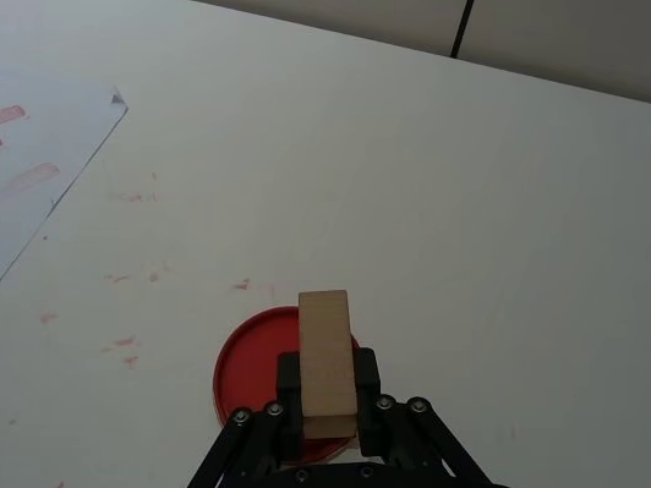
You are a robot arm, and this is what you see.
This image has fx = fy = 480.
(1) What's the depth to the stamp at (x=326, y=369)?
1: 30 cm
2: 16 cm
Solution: 2
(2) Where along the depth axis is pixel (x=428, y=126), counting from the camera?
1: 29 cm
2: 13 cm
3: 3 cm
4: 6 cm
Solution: 1
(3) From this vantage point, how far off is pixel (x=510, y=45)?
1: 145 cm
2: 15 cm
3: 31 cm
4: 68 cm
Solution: 3
